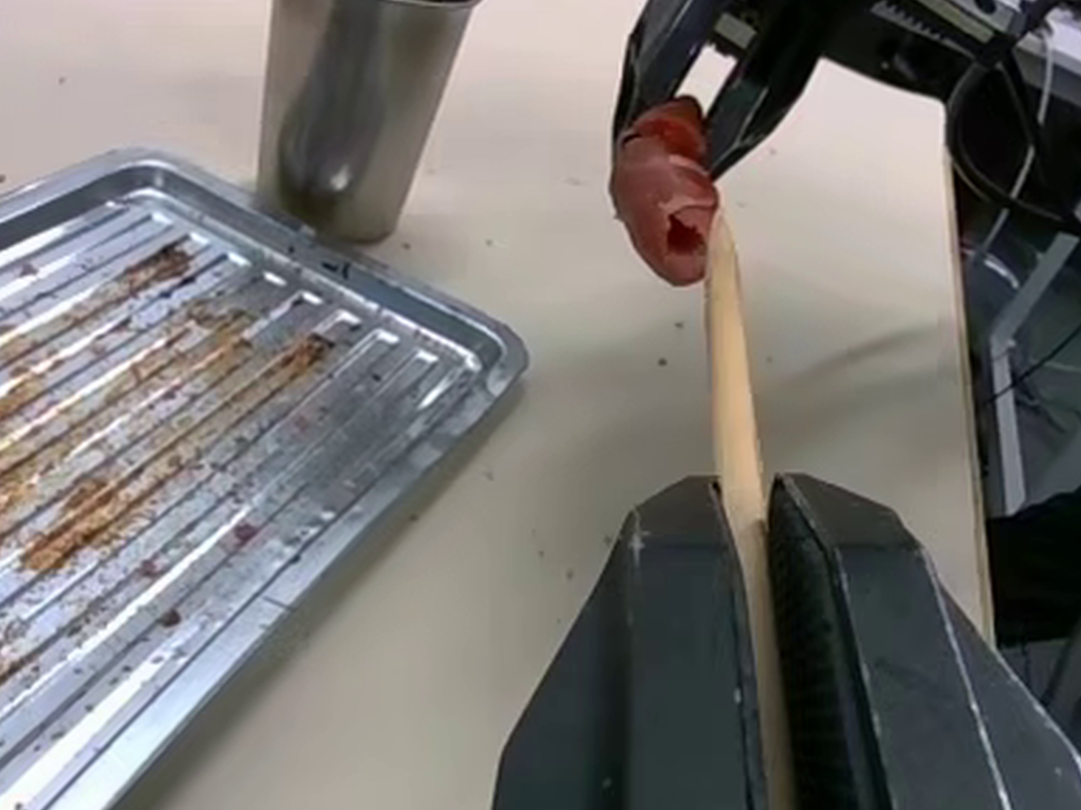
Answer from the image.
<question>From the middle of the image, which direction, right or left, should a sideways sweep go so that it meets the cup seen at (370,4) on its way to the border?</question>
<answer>Left.</answer>
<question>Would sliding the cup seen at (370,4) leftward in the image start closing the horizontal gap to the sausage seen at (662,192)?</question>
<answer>No.</answer>
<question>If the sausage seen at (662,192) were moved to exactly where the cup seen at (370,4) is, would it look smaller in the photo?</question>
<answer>Yes.</answer>
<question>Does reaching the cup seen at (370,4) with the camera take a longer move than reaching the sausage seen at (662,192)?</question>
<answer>Yes.</answer>
